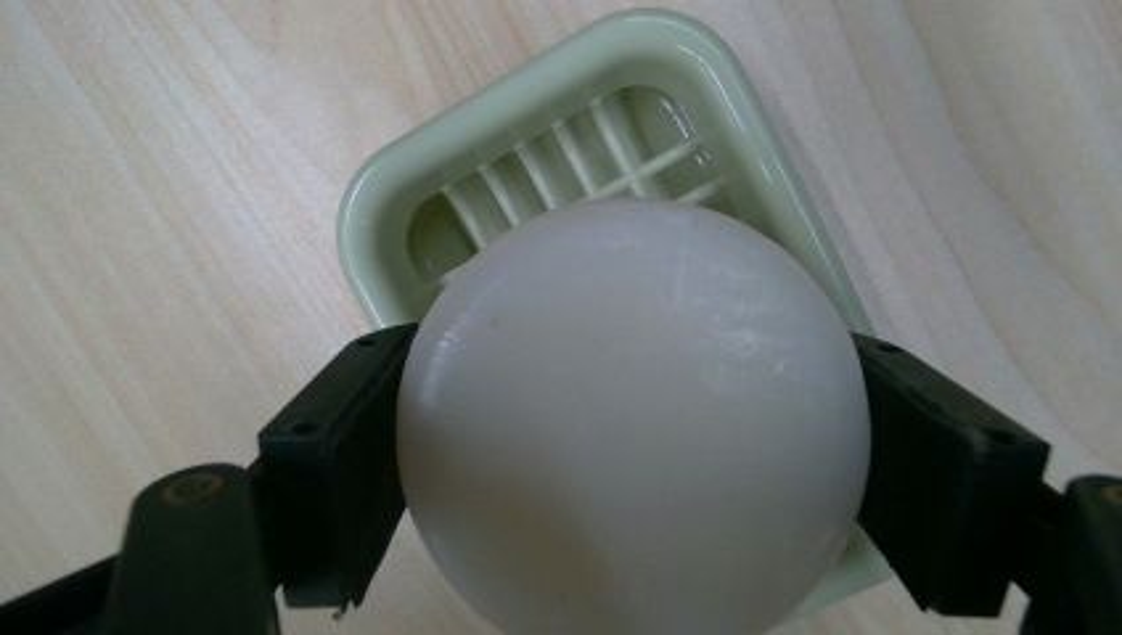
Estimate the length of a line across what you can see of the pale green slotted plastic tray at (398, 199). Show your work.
Actual span ≈ 7.8 cm
Edges: (364, 167), (792, 172)
Span in pixels = √((792 − 364)² + (172 − 167)²) = 428 px
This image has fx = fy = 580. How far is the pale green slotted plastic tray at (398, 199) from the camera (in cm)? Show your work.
Distance from the camera = focal length × actual span / span in pixels = 580 × 7.8 / 428 = 10.6 cm
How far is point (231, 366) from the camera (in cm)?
15.1
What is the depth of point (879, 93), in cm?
12.9
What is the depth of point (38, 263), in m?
0.151
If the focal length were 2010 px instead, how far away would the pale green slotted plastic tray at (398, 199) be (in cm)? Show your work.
Distance from the camera = focal length × actual span / span in pixels = 2010 × 7.8 / 428 = 36.6 cm
